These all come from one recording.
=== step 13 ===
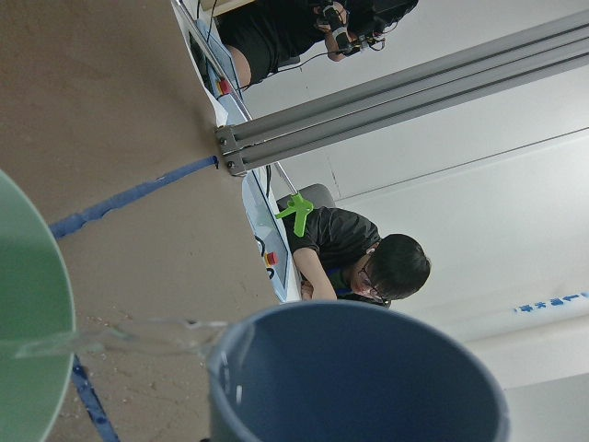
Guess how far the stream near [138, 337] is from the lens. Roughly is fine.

286 mm

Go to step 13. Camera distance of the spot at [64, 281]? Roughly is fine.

177 mm

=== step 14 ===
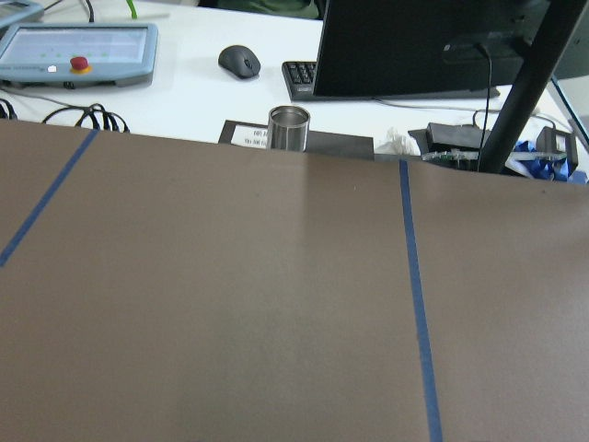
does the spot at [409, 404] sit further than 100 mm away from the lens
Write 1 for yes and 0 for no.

1

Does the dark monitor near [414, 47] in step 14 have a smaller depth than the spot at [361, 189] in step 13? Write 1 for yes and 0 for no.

1

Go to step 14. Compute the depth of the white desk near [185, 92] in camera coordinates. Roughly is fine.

815 mm

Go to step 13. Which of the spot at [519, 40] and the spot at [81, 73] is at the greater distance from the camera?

The spot at [519, 40]

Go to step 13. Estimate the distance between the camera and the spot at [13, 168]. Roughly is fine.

229 mm

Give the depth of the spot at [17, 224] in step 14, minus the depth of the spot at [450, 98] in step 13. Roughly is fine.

-91 mm

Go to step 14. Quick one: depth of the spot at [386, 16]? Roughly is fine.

517 mm

